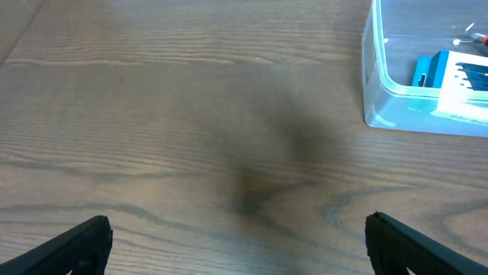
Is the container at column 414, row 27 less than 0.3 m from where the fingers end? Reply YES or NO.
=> NO
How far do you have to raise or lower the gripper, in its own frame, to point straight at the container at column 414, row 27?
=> up: 0.059 m
